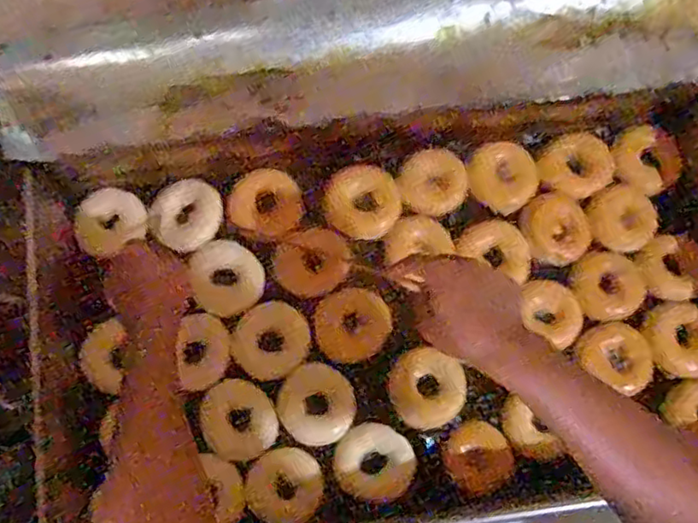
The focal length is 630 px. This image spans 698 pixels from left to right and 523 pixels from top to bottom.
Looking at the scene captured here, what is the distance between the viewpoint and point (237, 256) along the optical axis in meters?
0.825

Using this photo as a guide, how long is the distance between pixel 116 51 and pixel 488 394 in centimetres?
60.1

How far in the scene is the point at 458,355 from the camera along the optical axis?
804 mm

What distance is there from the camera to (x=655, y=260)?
0.831 m

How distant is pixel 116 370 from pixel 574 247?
60.6cm

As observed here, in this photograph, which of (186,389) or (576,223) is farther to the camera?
(576,223)

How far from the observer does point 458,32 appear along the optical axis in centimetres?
78.1

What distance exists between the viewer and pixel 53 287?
0.735 metres

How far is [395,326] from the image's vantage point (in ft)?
2.652

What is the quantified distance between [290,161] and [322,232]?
0.099 meters

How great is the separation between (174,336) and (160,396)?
0.078m

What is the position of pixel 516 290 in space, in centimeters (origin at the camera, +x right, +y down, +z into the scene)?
(21.8, 3.8, 82.4)

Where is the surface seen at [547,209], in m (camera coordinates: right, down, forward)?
(0.263, -0.067, 0.850)

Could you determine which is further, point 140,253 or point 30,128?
point 140,253

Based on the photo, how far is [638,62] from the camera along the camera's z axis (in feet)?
2.649

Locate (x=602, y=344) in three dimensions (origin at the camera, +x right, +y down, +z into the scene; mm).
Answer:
(325, 108, 807)

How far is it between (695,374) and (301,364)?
492mm

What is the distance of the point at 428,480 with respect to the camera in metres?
0.759

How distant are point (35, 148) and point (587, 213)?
2.271 feet

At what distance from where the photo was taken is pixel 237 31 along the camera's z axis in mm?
748
